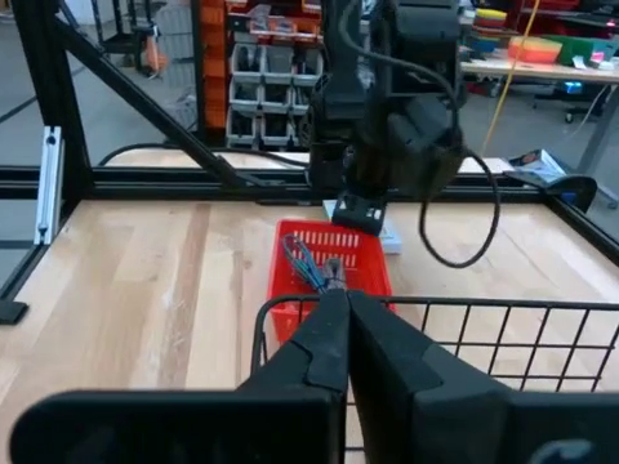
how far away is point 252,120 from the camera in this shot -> 226.9 centimetres
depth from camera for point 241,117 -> 227.4 centimetres
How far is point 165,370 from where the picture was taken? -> 36.0 centimetres
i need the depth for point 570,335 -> 44.4 centimetres
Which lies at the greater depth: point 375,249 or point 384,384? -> point 375,249
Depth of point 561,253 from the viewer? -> 57.8 centimetres
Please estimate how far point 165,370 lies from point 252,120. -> 205.3 centimetres
